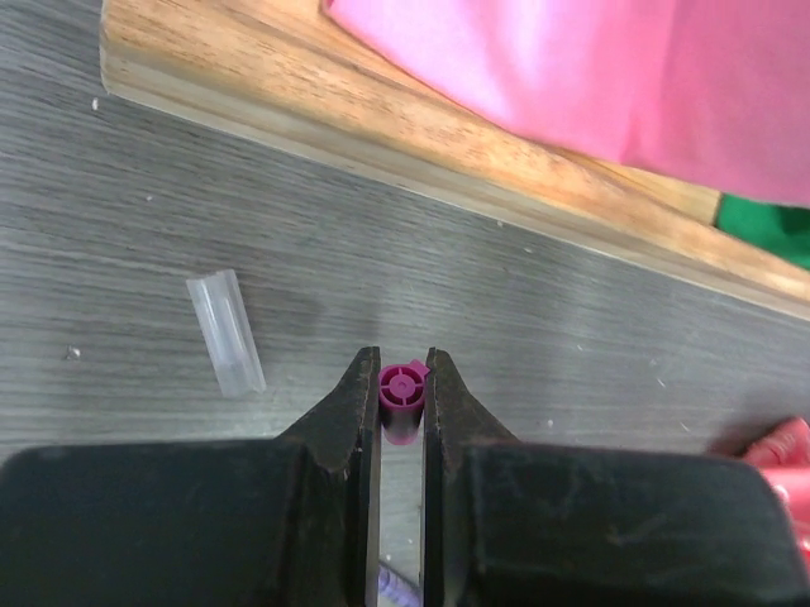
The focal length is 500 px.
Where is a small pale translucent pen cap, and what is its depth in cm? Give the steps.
Position in the image: (215, 294)
Endpoints: (205, 341), (250, 328)
Size in the image = sqrt((250 - 205)^2 + (341 - 328)^2) = 47 px
True size: about 1.4 cm
Distance = focal length * true size / size in the image = 500 * 1.4 / 47 = 14.9 cm
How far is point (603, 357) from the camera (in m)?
0.27
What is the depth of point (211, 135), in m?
0.15
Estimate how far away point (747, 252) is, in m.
0.23
